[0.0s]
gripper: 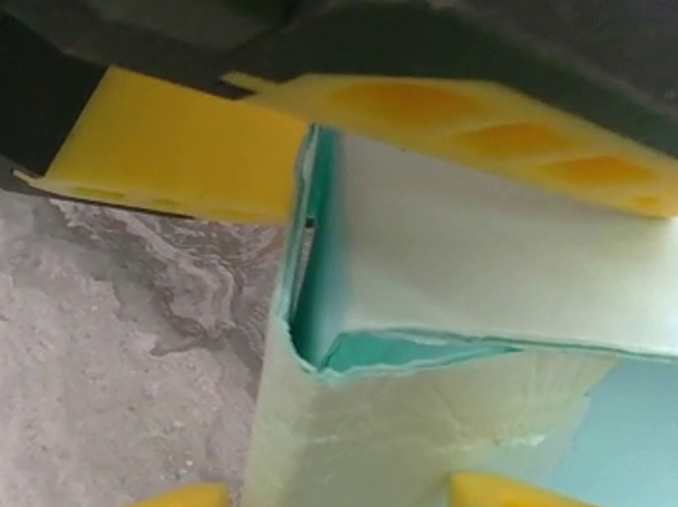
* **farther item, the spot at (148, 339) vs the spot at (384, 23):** The spot at (148, 339)
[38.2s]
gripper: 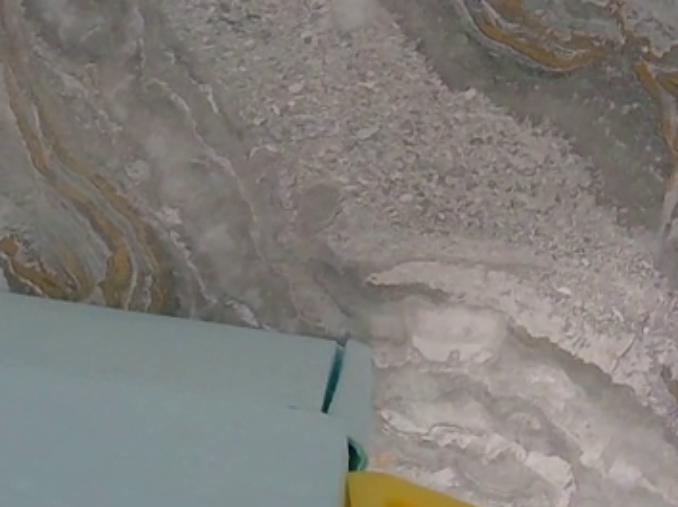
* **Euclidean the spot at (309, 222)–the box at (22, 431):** 0.13 m
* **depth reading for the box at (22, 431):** 0.08 m
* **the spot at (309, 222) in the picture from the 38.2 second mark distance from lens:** 0.20 m
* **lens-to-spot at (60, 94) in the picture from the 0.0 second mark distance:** 0.11 m
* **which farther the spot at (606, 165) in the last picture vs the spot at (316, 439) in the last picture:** The spot at (606, 165) in the last picture
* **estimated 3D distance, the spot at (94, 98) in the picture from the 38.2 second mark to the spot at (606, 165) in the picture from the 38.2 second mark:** 0.14 m
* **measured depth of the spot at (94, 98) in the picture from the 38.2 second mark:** 0.20 m
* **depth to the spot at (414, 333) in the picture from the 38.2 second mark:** 0.20 m
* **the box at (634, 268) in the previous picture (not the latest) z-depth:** 0.08 m
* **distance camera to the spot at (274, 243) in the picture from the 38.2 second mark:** 0.20 m
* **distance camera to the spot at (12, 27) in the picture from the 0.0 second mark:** 0.11 m
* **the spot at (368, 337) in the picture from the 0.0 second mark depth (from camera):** 0.07 m
